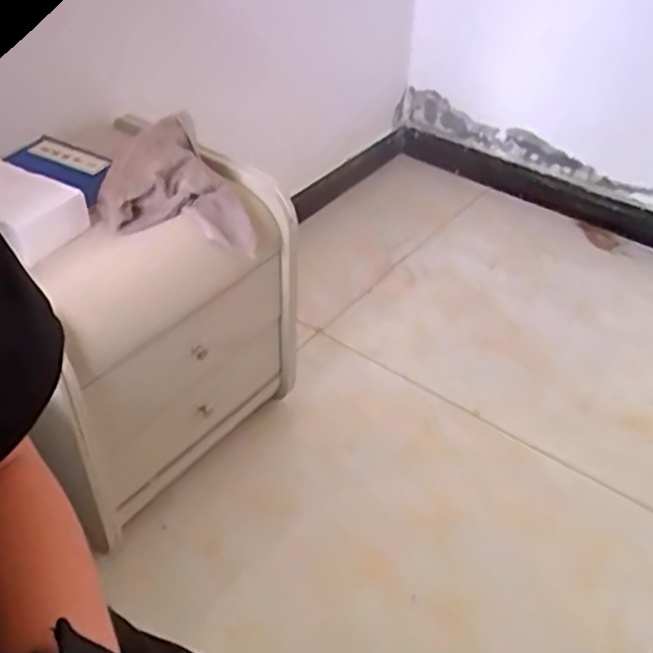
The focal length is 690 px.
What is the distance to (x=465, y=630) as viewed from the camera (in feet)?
3.598

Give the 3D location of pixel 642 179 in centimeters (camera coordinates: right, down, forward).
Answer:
(82.7, -38.4, 179.5)

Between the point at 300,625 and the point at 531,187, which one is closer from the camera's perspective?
the point at 300,625

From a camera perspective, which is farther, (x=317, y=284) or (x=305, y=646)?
(x=317, y=284)

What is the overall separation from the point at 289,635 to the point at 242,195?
65.9cm

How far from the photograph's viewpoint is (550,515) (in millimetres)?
1167

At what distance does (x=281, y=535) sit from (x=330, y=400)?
326 millimetres

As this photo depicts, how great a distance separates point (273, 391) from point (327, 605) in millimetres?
394

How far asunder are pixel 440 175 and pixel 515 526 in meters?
1.127

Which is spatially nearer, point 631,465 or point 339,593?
point 339,593

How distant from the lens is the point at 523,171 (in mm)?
1926

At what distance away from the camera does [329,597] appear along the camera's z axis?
101.9 cm

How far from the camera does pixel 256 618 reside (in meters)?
1.045

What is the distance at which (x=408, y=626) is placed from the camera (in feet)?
3.168

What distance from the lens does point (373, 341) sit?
1575 millimetres

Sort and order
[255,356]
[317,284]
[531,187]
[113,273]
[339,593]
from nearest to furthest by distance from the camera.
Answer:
[113,273]
[339,593]
[255,356]
[317,284]
[531,187]

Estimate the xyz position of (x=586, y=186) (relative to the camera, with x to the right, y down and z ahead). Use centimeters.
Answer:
(68.9, -37.1, 181.3)

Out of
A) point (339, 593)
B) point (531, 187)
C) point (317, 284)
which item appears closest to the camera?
point (339, 593)

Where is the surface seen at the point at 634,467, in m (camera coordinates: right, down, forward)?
(0.540, 0.247, 1.201)

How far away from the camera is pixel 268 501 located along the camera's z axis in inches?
43.73

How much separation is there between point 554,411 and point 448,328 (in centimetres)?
27.5

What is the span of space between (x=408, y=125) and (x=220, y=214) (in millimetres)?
1312

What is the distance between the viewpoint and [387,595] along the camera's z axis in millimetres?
986
